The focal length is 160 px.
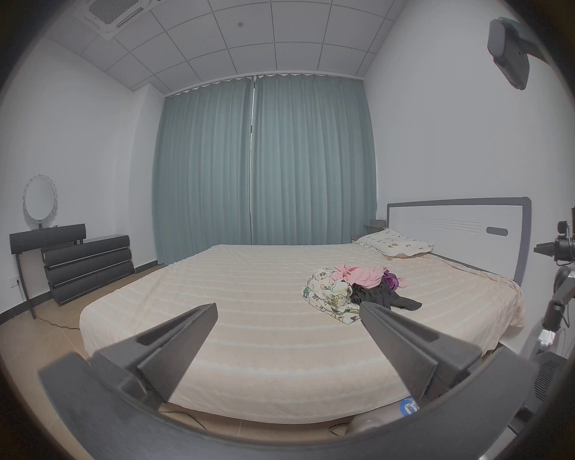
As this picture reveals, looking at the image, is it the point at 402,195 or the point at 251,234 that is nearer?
the point at 402,195

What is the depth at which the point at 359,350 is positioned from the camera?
0.311m

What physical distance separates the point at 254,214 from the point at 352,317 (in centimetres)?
172.1

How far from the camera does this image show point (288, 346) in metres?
0.346

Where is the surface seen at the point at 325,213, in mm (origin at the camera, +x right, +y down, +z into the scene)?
(503, -203, 1960)

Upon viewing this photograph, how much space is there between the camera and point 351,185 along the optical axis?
75.86 inches

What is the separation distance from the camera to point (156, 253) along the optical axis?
2.033 m

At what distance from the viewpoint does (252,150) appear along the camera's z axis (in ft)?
6.149

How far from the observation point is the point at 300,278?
0.785m

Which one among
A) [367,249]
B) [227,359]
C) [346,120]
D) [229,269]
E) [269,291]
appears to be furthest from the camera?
[346,120]

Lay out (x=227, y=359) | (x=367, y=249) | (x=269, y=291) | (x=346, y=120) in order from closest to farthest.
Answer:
(x=227, y=359) → (x=269, y=291) → (x=367, y=249) → (x=346, y=120)

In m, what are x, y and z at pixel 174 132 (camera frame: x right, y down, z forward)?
(-1.741, -1.511, 1.840)

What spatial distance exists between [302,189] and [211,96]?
6.690ft

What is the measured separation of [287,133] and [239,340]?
7.100ft

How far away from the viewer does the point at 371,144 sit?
183.0 cm

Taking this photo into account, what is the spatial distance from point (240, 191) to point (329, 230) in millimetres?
1273

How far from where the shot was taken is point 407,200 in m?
1.306

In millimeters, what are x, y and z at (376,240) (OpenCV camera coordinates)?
(840, 102, 1330)

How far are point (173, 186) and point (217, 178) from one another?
74.4cm

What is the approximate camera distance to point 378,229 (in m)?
1.727

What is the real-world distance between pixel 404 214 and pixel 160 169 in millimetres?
3288

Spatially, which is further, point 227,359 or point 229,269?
point 229,269

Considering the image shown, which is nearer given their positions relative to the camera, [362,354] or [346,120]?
[362,354]
